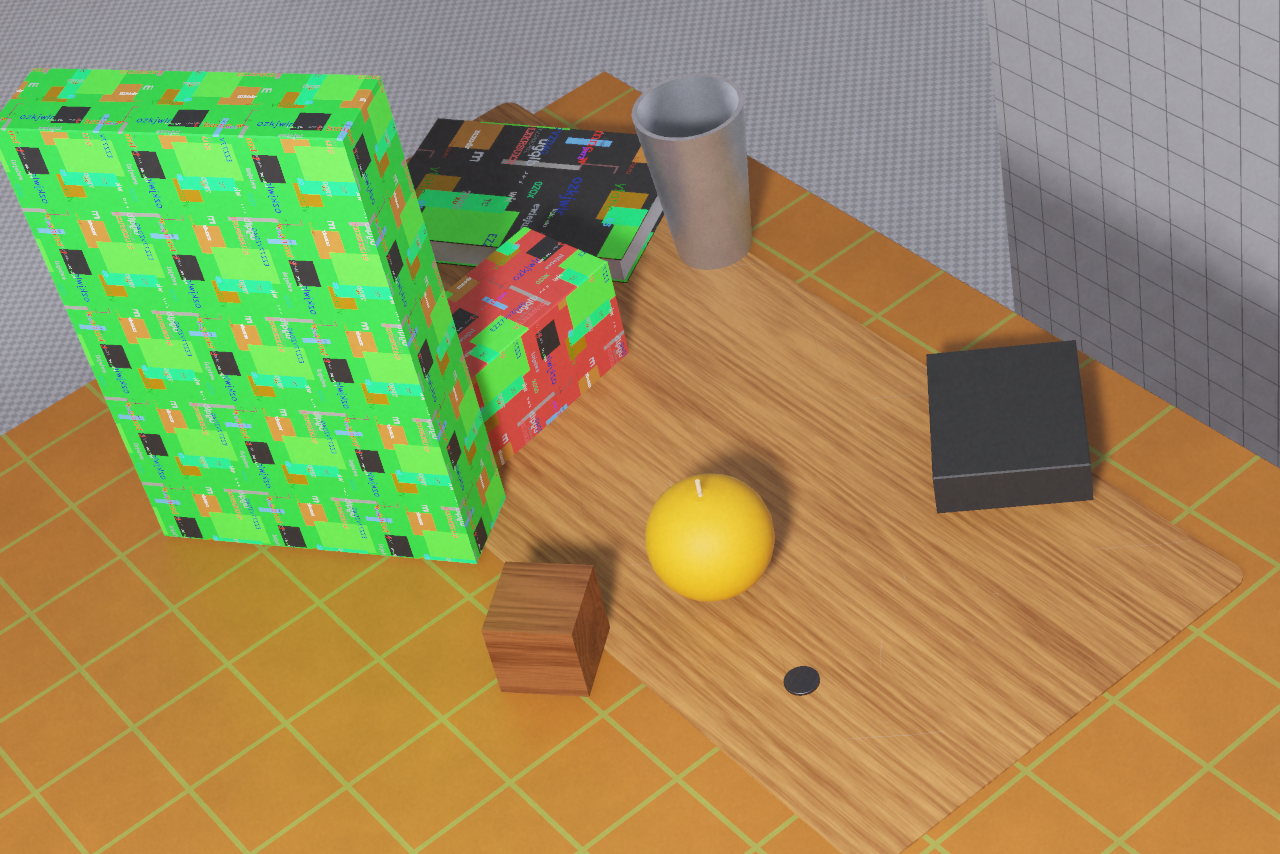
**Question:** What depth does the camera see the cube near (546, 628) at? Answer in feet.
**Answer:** 4.0 ft

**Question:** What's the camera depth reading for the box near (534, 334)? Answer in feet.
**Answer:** 4.5 ft

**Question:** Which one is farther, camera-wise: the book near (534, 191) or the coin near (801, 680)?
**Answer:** the book

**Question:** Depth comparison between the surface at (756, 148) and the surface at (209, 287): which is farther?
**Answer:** the surface at (756, 148)

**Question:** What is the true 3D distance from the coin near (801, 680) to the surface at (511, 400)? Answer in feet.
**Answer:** 0.8 ft

